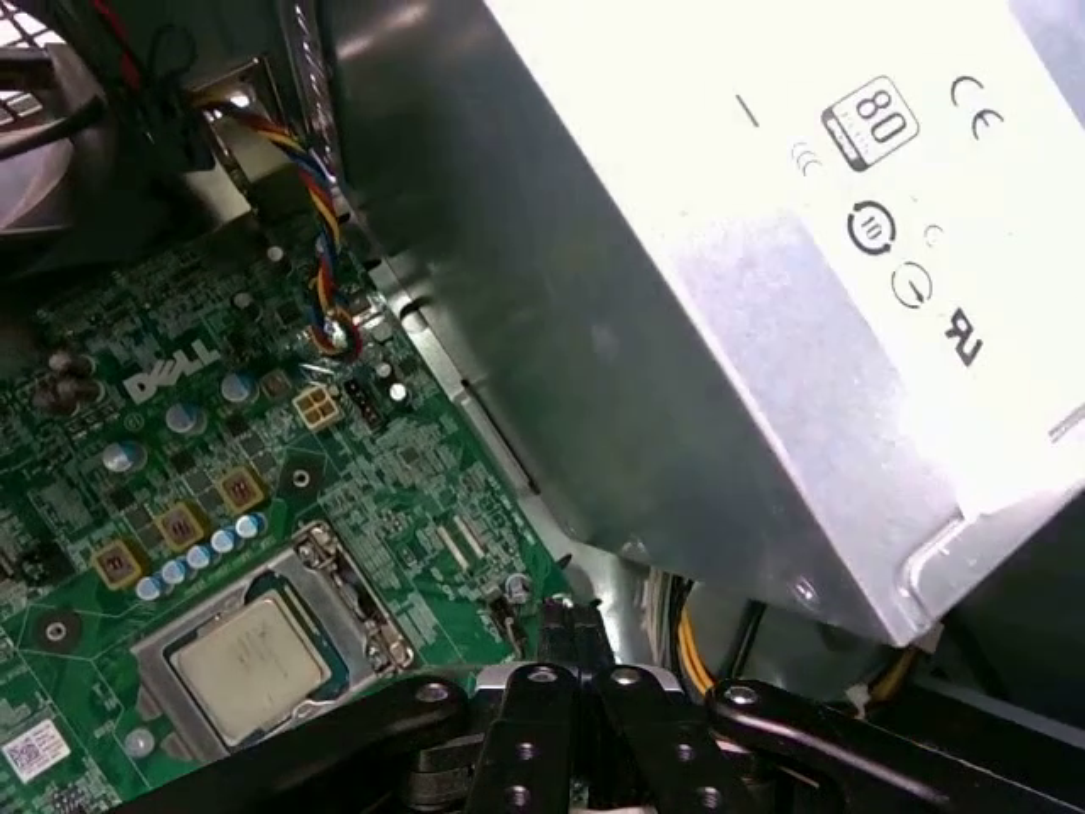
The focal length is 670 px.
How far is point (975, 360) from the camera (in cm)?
8.0
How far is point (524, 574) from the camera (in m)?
0.209
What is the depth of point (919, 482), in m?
0.077
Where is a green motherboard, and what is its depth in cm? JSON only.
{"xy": [239, 509], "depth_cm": 18.6}
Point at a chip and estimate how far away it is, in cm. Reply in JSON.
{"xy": [119, 560], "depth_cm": 18.0}
